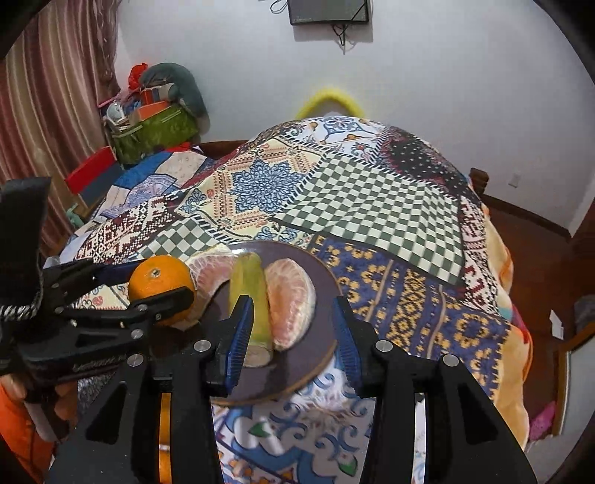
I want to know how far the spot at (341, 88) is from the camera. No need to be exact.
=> about 1.01 meters
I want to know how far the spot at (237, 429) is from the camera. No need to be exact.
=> about 0.14 meters
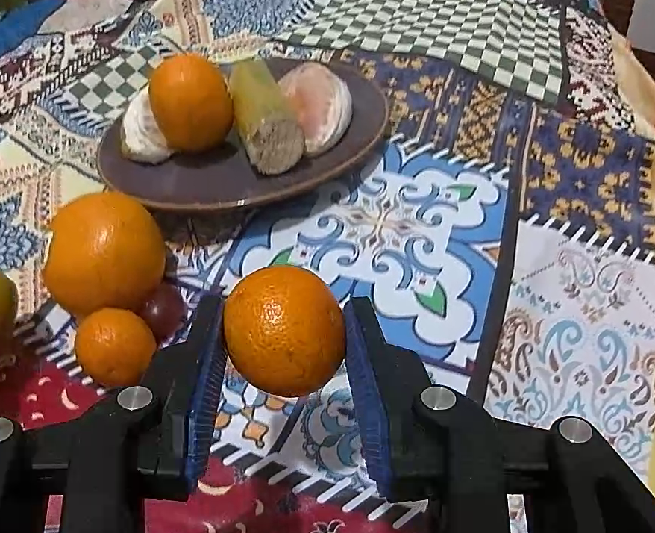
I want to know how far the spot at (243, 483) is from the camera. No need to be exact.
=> about 0.16 meters
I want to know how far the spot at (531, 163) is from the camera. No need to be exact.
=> about 0.27 meters
